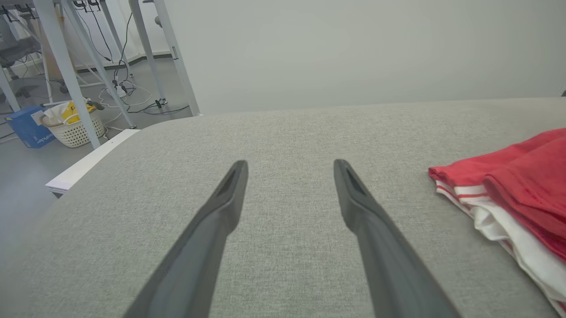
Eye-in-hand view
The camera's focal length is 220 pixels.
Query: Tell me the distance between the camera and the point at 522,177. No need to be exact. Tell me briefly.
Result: About 0.18 m.
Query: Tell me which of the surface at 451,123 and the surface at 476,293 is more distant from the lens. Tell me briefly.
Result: The surface at 451,123 lies farther out.
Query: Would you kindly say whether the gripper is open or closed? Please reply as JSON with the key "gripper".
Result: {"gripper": "open"}
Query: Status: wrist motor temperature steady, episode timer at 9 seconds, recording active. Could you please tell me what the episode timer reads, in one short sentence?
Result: The episode timer reads 9 seconds.
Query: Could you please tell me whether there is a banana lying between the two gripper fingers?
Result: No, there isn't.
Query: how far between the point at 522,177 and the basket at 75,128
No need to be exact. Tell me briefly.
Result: I'd say 1.62 m.
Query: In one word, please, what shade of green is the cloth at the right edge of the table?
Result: Red
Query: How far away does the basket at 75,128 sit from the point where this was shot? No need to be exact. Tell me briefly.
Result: About 1.11 m from the camera.
